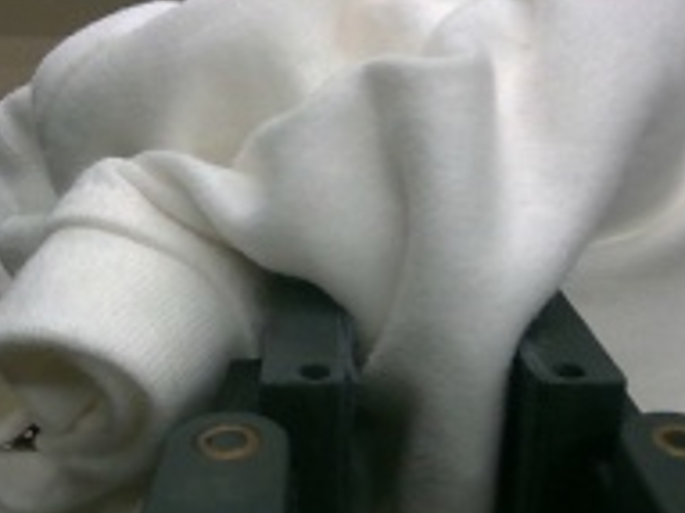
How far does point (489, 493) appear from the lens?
0.085 metres

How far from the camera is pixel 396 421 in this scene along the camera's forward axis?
0.283ft

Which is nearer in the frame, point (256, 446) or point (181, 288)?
point (256, 446)

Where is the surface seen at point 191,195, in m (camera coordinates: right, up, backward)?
(-0.018, 0.007, -0.092)

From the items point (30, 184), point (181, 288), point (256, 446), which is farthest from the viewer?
point (30, 184)

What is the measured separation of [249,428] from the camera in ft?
0.235

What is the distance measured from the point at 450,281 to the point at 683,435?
0.026 metres

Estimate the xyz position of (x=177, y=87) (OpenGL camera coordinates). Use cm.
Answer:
(-2.1, 2.1, -9.9)

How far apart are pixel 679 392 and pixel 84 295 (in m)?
0.089

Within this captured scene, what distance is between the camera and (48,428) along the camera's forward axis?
3.57 inches

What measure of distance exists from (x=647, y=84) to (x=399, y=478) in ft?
0.176

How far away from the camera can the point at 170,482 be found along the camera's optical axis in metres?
0.064

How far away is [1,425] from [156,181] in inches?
1.38

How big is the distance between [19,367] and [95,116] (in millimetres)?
37

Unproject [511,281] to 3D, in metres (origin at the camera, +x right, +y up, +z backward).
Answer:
(0.018, -0.003, -0.081)

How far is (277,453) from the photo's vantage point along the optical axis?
0.068 meters

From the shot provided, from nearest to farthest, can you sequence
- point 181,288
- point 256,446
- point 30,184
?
point 256,446 → point 181,288 → point 30,184

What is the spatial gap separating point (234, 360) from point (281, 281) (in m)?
0.011

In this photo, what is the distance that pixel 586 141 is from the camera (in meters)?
0.087

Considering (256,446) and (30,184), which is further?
(30,184)

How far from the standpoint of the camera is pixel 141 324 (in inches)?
3.36

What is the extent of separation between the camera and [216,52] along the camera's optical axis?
0.319ft
